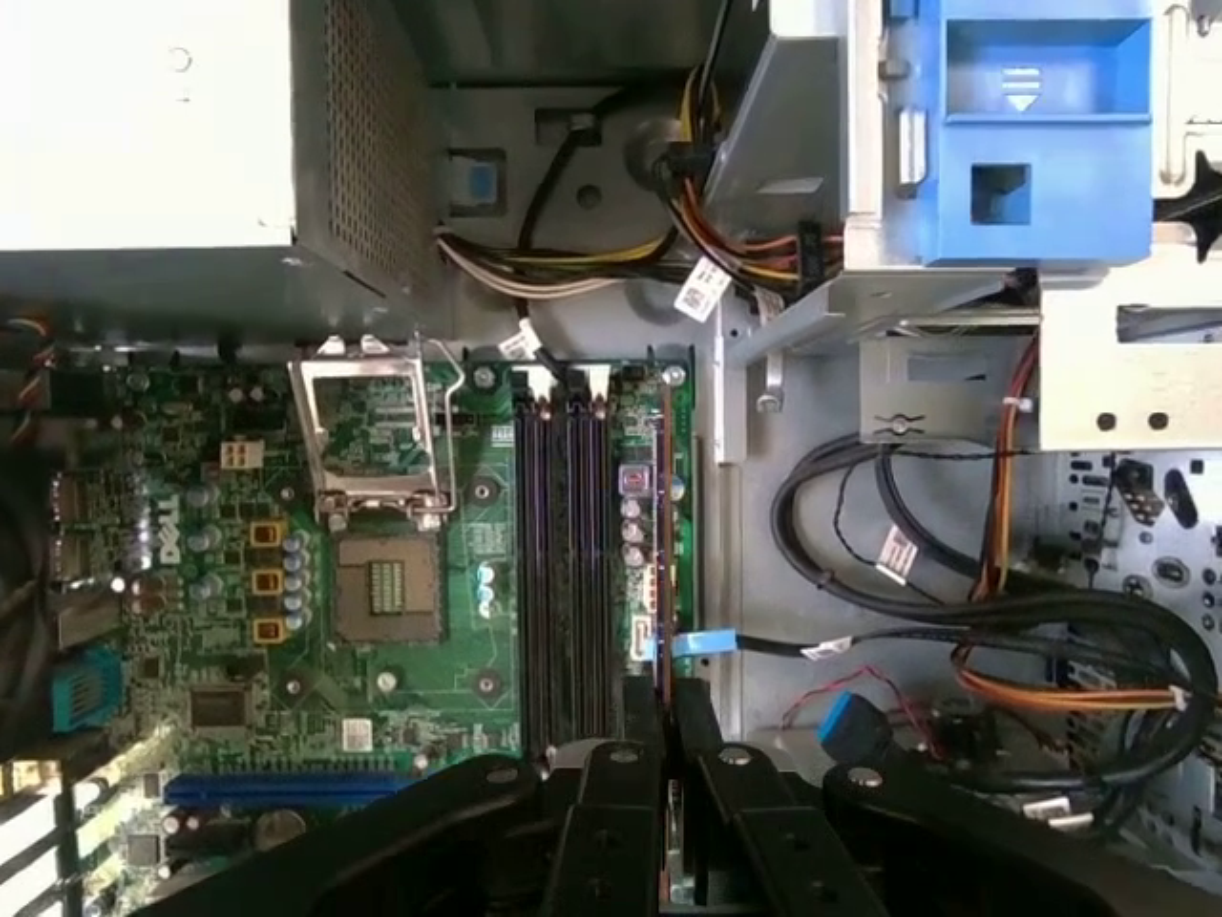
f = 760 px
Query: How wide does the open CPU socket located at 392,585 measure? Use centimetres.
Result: My estimate is 3.9 cm.
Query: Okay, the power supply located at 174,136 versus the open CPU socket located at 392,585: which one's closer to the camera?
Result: The power supply, by the look of it.
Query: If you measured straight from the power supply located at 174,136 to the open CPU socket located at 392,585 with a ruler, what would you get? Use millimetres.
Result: It comes to 182 mm.
